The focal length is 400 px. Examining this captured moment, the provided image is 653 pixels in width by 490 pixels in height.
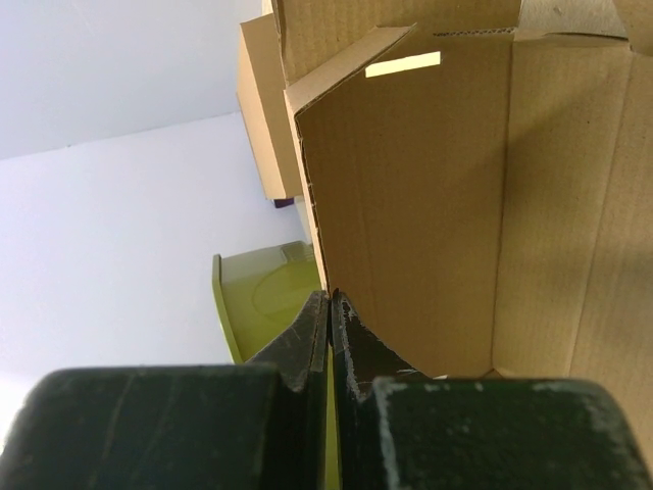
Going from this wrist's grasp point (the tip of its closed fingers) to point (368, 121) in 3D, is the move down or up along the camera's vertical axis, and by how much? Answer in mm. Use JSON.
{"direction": "up", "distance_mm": 68}

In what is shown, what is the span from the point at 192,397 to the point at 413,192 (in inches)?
6.27

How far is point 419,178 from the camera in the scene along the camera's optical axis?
17.7cm

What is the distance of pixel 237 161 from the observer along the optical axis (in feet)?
2.723

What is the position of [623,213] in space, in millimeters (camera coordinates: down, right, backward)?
(-13, 99, -136)

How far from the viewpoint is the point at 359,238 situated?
17.6 cm

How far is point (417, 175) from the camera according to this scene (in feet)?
0.579

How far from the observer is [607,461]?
0.029 metres

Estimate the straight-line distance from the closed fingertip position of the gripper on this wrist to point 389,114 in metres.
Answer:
0.076

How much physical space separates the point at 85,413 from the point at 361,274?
6.17 inches

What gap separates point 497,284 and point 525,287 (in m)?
0.020

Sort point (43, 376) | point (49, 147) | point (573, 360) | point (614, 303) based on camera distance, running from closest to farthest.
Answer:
point (614, 303) < point (573, 360) < point (43, 376) < point (49, 147)

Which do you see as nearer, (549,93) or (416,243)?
(549,93)

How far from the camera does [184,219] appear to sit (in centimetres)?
79.2

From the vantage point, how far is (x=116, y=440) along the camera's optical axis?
0.030m

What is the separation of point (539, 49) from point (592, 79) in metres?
0.028

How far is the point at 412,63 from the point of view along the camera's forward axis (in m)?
0.153

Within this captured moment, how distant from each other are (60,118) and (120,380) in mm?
827

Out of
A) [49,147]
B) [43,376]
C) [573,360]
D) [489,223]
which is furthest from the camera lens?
[49,147]

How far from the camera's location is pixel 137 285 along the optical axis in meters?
0.758

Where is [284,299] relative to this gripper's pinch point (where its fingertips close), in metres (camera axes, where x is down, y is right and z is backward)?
(0.040, -0.059, -0.329)

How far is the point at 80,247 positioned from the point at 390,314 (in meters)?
0.747

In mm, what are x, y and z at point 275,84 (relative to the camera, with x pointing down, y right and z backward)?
(-172, -61, -413)

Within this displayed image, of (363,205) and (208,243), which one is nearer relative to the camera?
(363,205)

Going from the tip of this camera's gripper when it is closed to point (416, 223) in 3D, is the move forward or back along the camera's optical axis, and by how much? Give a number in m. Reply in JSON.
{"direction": "forward", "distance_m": 0.038}

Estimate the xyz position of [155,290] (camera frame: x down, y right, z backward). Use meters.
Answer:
(0.075, -0.342, -0.763)

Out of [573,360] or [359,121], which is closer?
[359,121]
